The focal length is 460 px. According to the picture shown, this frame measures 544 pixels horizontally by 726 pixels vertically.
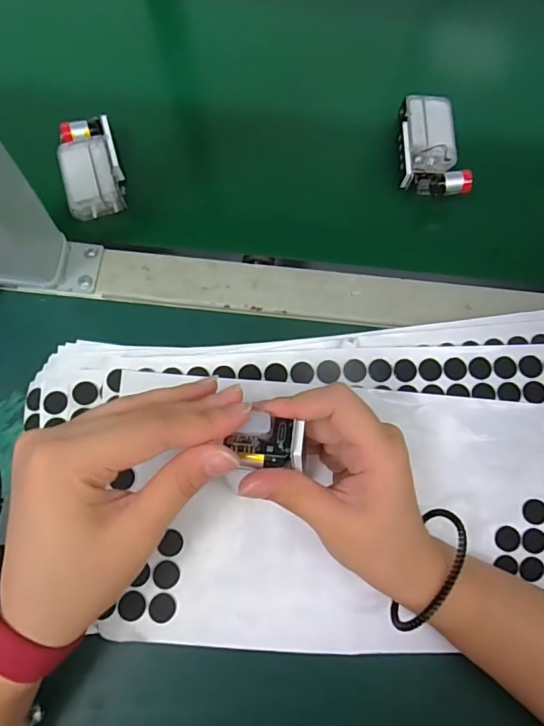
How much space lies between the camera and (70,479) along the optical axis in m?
0.167

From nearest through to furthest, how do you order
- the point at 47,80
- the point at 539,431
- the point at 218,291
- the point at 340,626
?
1. the point at 340,626
2. the point at 539,431
3. the point at 218,291
4. the point at 47,80

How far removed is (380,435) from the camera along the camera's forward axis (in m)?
0.206

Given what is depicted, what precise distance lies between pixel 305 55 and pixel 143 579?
2.504 ft

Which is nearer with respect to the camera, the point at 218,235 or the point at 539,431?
the point at 539,431

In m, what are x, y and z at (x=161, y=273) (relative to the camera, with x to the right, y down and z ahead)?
(-0.083, -0.066, 0.343)

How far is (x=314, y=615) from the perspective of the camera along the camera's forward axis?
0.259 meters

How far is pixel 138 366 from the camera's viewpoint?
11.74 inches

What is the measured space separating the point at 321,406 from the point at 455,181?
0.237 m

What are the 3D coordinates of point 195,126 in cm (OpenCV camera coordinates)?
(-12.6, -39.2, 76.5)

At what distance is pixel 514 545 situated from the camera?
0.276 m

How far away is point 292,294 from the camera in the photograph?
1.113ft

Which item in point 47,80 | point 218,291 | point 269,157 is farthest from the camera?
point 269,157

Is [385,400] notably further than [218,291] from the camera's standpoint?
No

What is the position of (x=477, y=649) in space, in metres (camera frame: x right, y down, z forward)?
(0.106, 0.148, 0.238)

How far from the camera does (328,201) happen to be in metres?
0.826

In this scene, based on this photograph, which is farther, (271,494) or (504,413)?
(504,413)

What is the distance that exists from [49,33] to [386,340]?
2.241 ft

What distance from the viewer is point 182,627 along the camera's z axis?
257 mm

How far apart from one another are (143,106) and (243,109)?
0.160 m

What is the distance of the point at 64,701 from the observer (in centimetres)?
26.3

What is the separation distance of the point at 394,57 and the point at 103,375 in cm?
70.3

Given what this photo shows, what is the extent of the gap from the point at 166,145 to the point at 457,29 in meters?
0.479
